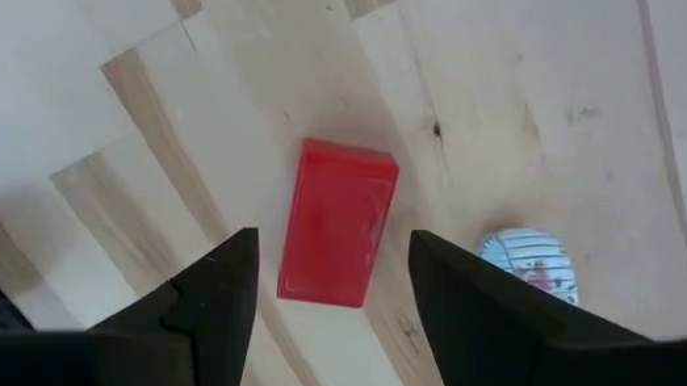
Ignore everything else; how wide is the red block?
about 3.4 cm
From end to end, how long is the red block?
about 6.2 cm
